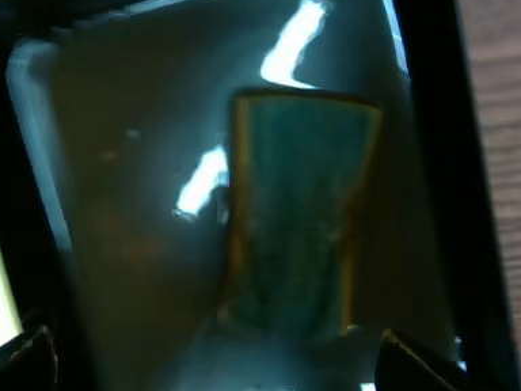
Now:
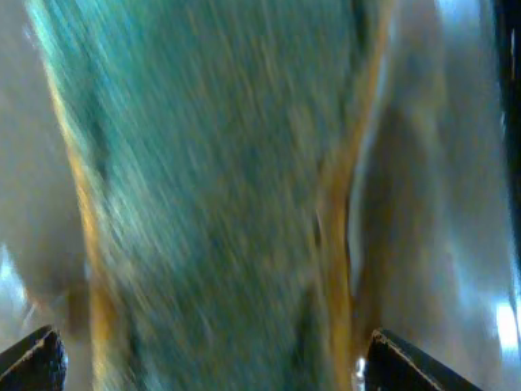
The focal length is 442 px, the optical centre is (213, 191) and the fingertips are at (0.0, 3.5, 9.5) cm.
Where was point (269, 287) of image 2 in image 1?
[318, 238]
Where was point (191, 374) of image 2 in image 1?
[281, 272]
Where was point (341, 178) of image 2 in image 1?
[350, 201]
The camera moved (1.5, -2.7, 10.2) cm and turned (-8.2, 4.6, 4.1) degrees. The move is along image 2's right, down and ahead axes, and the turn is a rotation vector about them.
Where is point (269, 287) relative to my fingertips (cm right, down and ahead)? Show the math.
Same point in image 1: (318, 238)
Lens distortion: small
Corrected for the turn = (318, 238) rotated by (8.2, -4.6, -4.1) degrees = (282, 168)
Shift in y = 168 - 287 = -119 px
Pixels from centre = 168 - 191 = -23 px
Depth = (focal length · move down - pixels from centre · move ahead) / shift = (442 · (-2.7) - (-23) · 10.2) / (-119) = (-1193.4 - (-234.6)) / (-119) = -958.8 / (-119) = 8.1 cm
Right of the camera = (x - centre x) · depth / focal length = (269 - 213) · 8.1 / 442 = 1.0 cm
Down from the camera = (y - centre y) · depth / focal length = (287 - 191) · 8.1 / 442 = 1.8 cm
From the fingertips = (right, down, depth) - fingertips = (1.0, 1.8, 8.1) - (0.0, 3.5, 9.5) = (1.0, -1.7, -1.4) cm
Between the fingers? no
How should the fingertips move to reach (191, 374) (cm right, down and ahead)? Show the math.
Same point in image 1: (281, 272)
Lens distortion: small
Corrected for the turn = (281, 272) rotated by (8.2, -4.6, -4.1) degrees = (248, 204)
Shift in y = 204 - 374 = -170 px
Pixels from centre = 204 - 191 = 13 px
Depth = (focal length · move down - pixels from centre · move ahead) / shift = (442 · (-2.7) - 13 · 10.2) / (-170) = (-1193.4 - 132.6) / (-170) = -1326 / (-170) = 7.8 cm
Right of the camera = (x - centre x) · depth / focal length = (191 - 213) · 7.8 / 442 = -0.4 cm
Down from the camera = (y - centre y) · depth / focal length = (374 - 191) · 7.8 / 442 = 3.2 cm
From the fingertips = (right, down, depth) - fingertips = (-0.4, 3.2, 7.8) - (0.0, 3.5, 9.5) = (-0.4, -0.3, -1.7) cm
Between the fingers? yes
